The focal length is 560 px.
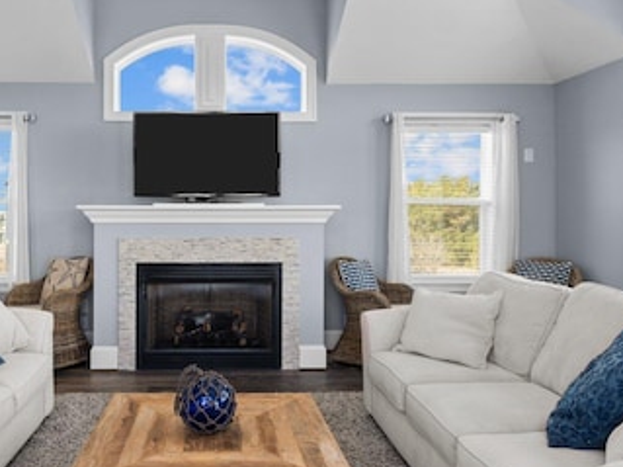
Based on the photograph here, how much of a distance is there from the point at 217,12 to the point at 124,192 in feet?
6.11

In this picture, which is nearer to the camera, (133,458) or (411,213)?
(133,458)

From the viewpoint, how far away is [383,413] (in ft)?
10.7

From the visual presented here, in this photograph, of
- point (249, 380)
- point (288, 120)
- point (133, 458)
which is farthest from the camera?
point (288, 120)

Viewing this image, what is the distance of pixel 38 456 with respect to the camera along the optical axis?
2.70m

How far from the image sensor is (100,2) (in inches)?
192

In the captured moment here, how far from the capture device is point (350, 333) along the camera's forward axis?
4.95 meters

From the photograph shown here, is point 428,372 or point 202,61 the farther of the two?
point 202,61

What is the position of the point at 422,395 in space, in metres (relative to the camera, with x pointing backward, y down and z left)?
(-2.72, 0.74, -0.48)

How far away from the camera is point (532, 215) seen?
18.6ft

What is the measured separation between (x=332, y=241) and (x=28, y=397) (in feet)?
10.4

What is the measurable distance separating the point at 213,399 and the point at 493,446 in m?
1.01

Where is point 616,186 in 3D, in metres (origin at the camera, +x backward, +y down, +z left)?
(-4.91, -0.37, -2.32)

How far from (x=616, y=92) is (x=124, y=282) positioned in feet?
13.8

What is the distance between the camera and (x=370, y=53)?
5070mm

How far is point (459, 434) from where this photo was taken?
227 centimetres

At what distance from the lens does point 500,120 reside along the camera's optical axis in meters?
5.50

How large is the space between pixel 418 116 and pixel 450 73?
0.47 meters

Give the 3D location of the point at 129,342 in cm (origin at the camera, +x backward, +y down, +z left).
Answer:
(-450, 91, 153)

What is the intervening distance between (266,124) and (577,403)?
132 inches

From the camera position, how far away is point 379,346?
352cm

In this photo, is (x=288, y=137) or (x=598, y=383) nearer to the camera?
(x=598, y=383)

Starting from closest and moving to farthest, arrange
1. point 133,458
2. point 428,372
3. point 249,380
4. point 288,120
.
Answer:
point 133,458, point 428,372, point 249,380, point 288,120
